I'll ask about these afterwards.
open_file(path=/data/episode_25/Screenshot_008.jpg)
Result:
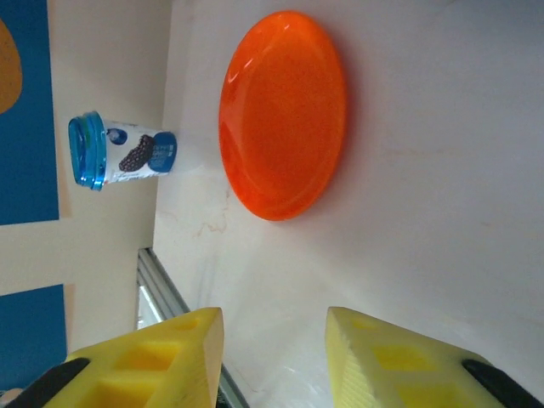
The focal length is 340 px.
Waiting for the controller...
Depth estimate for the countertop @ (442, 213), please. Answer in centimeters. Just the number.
17.1
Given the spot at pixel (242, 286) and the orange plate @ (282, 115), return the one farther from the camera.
spot at pixel (242, 286)
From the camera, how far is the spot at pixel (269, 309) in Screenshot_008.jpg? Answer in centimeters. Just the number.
30.2
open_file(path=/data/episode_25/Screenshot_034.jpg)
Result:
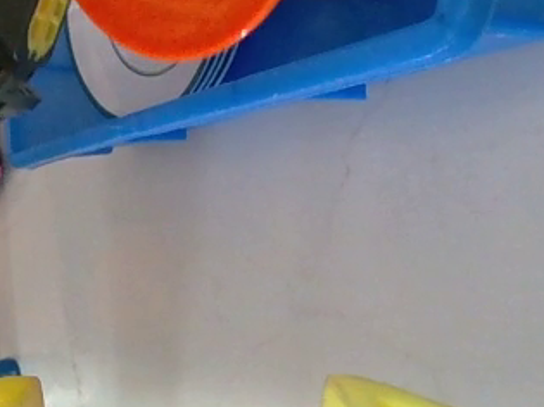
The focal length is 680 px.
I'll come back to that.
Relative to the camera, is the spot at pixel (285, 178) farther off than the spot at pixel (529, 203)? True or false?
true
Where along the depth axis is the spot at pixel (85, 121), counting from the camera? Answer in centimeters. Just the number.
48.9
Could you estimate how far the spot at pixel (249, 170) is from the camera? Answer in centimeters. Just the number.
42.4
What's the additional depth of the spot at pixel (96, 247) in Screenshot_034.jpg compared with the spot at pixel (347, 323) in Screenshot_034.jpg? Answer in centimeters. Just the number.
20.0
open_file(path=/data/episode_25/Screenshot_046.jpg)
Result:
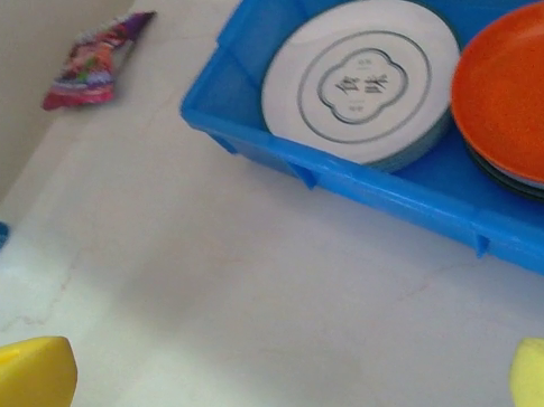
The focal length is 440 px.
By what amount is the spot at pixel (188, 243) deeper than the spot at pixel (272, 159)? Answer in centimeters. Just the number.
5.9
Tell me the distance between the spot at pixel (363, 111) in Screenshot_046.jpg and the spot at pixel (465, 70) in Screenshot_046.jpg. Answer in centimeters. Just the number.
8.7
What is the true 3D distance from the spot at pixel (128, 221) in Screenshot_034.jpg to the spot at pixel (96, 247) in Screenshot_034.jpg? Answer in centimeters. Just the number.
6.2
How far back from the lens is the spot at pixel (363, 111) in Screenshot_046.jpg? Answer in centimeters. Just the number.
37.6
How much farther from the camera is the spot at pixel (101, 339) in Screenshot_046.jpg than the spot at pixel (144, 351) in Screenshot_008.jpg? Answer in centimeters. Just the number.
36.9
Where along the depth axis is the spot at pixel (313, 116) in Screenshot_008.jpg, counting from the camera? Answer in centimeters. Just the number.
23.0
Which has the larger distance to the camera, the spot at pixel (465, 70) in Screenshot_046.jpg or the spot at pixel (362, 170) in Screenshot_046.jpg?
spot at pixel (465, 70) in Screenshot_046.jpg
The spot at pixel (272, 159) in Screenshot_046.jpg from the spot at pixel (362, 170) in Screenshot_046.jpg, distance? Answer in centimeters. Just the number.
12.0
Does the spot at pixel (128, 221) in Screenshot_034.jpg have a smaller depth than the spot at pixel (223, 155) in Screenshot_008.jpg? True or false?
false
